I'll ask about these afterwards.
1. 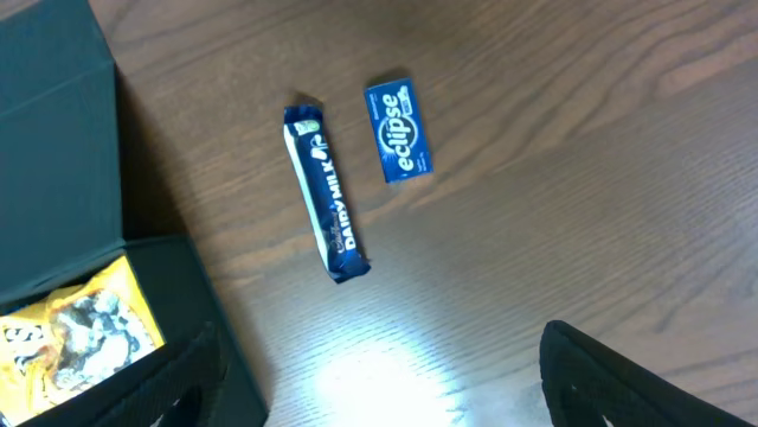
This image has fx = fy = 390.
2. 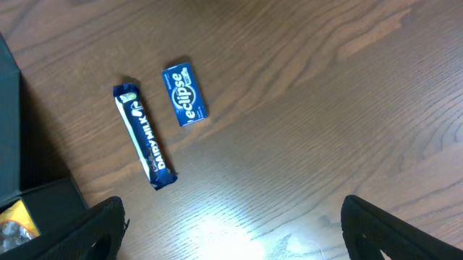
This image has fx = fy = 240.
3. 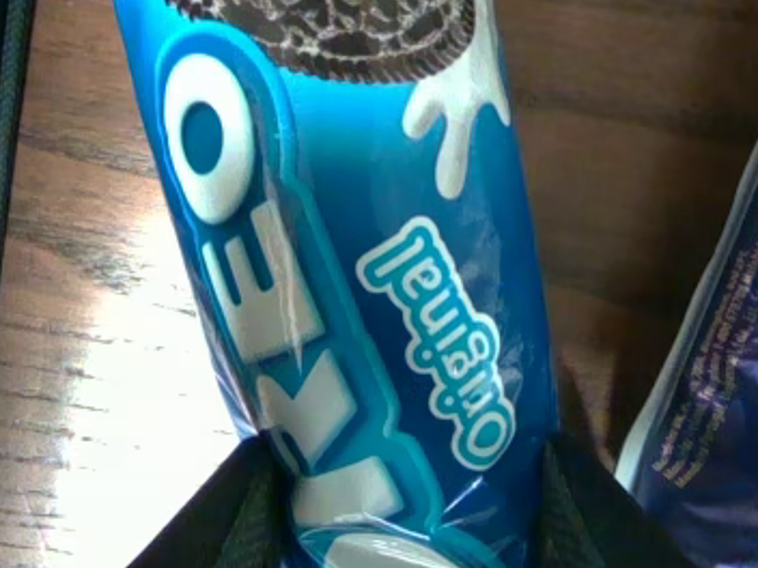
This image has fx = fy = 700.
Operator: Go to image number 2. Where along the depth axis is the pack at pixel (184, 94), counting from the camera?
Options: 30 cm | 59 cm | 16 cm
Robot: 30 cm
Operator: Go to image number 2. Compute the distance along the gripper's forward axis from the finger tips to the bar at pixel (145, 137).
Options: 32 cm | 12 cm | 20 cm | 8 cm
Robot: 20 cm
